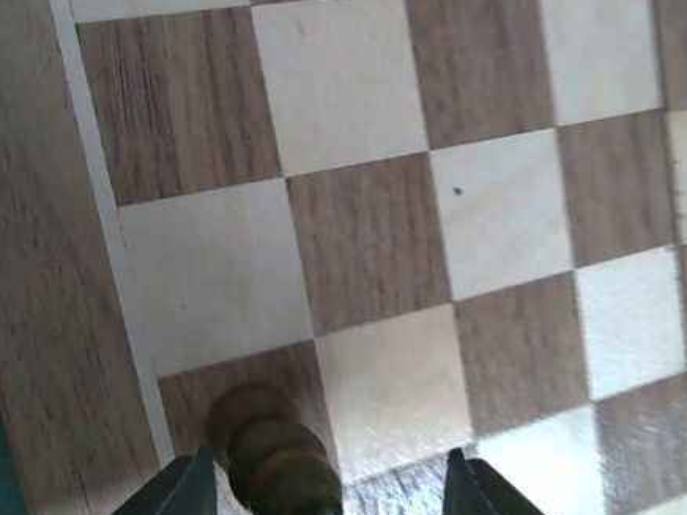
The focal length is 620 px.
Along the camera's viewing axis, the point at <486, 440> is 13.0 centimetres out.
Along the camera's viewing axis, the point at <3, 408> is 10.1 centimetres out.
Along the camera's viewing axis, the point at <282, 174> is 11.3 centimetres out.
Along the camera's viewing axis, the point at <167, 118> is 10.6 centimetres out.
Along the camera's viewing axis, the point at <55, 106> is 10.1 centimetres out.
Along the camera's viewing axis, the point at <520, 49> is 12.7 centimetres out.
